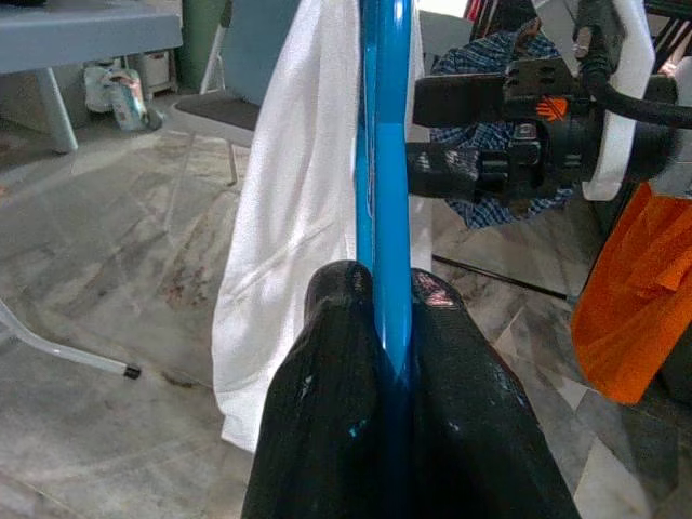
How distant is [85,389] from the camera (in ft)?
2.921

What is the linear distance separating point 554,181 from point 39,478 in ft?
3.067

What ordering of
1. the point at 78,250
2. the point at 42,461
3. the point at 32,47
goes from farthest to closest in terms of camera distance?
the point at 78,250
the point at 42,461
the point at 32,47

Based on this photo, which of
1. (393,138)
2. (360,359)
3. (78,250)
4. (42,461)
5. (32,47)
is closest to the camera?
(360,359)

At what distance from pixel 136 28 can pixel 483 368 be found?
631 millimetres

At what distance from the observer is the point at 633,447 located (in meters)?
1.012

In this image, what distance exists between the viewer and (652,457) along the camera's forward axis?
0.997m

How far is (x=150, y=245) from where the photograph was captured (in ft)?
4.179

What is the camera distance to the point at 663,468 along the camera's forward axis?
3.215 ft

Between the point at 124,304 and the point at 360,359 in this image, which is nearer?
the point at 360,359

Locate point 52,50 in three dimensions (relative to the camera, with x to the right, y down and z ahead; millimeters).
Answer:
(-307, -215, 453)

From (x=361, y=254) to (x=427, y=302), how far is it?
0.053 metres

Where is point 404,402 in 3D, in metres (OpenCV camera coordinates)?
(0.008, 0.022, 0.067)

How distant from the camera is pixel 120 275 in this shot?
116.0 cm

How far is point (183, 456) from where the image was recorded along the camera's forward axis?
2.695 feet

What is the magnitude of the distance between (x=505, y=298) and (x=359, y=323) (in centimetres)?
141.0

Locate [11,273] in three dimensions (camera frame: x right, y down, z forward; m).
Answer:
(-0.853, 0.037, 1.104)

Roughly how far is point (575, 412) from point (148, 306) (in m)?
1.083

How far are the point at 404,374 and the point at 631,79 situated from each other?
150 mm

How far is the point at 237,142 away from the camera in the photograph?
1129 mm

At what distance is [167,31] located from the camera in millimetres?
584

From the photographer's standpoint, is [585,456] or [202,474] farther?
[585,456]

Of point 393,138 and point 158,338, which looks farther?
point 158,338
